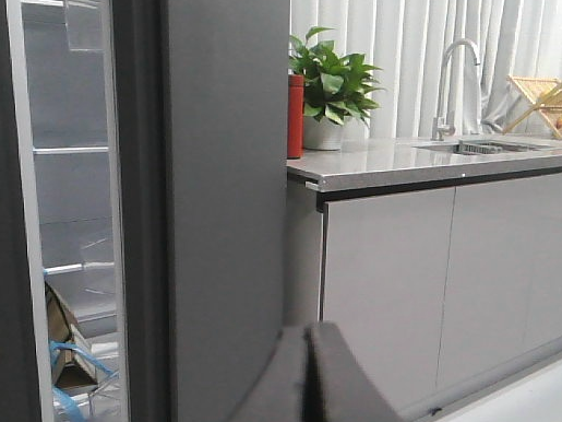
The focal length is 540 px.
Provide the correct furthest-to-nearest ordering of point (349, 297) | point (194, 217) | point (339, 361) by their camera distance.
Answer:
point (349, 297), point (194, 217), point (339, 361)

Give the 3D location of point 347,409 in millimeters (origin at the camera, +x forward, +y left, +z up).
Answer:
(79, -10, -29)

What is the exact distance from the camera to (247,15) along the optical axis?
1.013 m

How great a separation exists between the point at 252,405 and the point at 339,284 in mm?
1325

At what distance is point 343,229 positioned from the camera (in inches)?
53.29

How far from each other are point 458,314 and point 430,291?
18.7cm

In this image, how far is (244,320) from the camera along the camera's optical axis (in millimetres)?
1124

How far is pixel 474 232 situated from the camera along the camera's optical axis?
1.684 metres

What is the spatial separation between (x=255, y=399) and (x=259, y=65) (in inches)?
40.96

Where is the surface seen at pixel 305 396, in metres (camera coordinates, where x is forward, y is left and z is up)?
(0.086, -0.004, -0.029)

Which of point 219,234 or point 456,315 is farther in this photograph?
point 456,315

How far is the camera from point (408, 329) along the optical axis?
1592 millimetres

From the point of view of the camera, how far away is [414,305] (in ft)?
5.204

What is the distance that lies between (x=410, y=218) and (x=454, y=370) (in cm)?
60.9

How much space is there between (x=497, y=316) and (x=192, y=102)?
4.669ft

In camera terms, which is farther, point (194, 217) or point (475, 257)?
point (475, 257)

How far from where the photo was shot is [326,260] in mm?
1327

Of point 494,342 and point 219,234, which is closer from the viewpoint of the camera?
point 219,234

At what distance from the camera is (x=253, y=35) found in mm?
1042

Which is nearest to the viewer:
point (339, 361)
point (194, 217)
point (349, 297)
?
point (339, 361)

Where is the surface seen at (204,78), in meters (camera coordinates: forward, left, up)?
(0.929, 0.130, 0.227)

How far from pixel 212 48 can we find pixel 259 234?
15.93 inches

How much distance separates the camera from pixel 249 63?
104.2 centimetres
